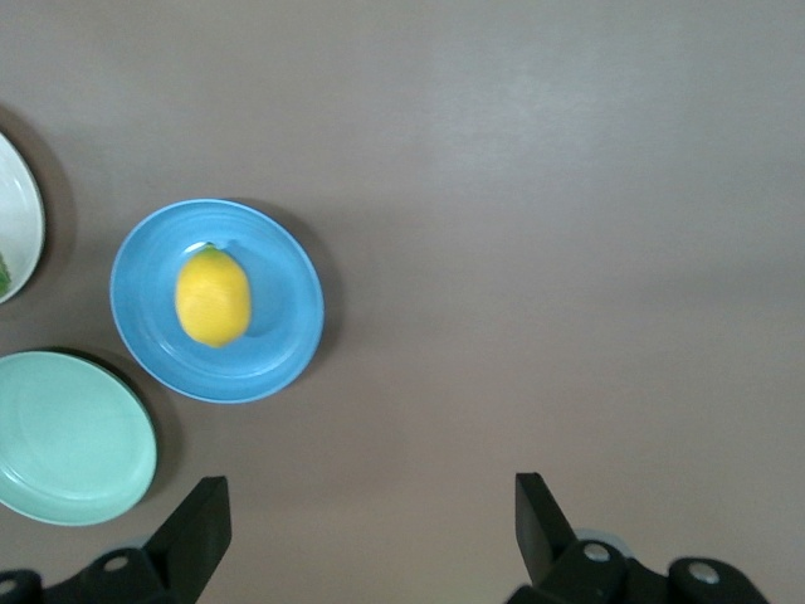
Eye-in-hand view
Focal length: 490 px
the blue plate at column 253, row 368 width:
19.8 cm
the lemon at column 214, row 296 width (real):
7.5 cm
farther from camera (the blue plate at column 253, row 368 vs the lemon at column 214, row 296):
the blue plate
